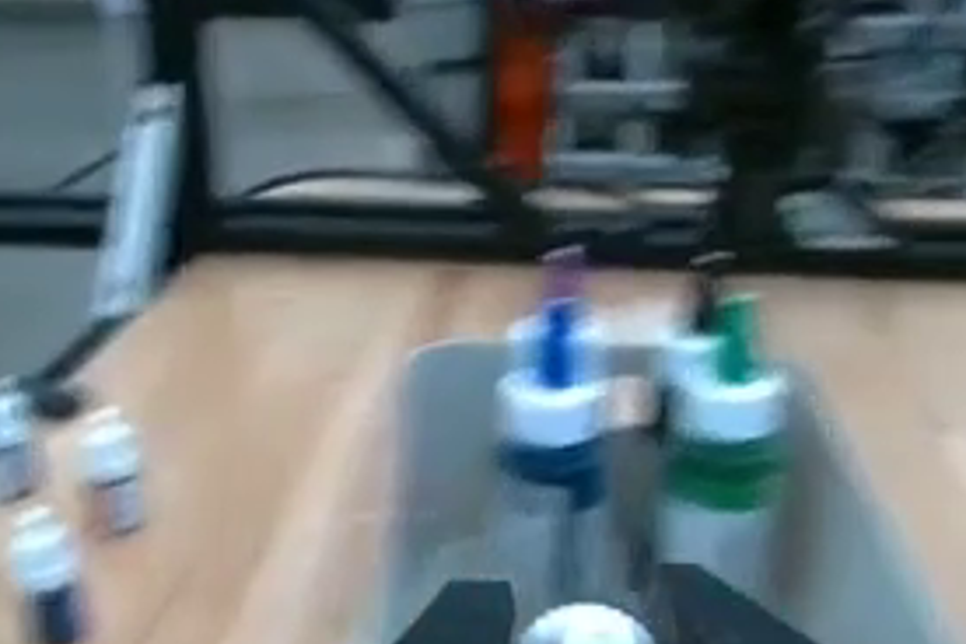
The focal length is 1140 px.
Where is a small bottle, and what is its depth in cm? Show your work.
Pixel: (110, 442)
Opposite edges: (106, 411), (118, 537)
Apparent span = √((118 - 106)² + (537 - 411)²) = 127 px
Physical span ≈ 4.9 cm
Distance = focal length × physical span / apparent span = 1140 × 4.9 / 127 = 44.0 cm
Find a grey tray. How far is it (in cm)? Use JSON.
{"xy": [852, 589], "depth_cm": 30.7}
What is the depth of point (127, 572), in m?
0.418
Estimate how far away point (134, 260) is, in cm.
65.6
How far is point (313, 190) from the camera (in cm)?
81.1
